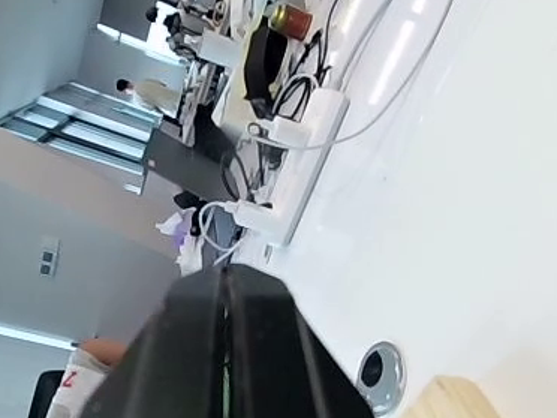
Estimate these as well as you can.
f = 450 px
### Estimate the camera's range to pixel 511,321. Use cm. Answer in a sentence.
The distance from the camera to pixel 511,321 is 26.2 cm.

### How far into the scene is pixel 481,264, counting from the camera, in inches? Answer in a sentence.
The distance from the camera to pixel 481,264 is 11.8 in.

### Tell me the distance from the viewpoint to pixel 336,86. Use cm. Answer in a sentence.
In this image, the depth of pixel 336,86 is roughly 65.4 cm.

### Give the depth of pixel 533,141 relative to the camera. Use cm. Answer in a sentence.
From where the picture was taken, pixel 533,141 is about 29.9 cm away.

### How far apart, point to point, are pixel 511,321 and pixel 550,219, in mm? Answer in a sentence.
Pixel 550,219 lies at a distance from pixel 511,321 of about 58 mm.

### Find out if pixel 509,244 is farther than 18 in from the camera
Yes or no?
no

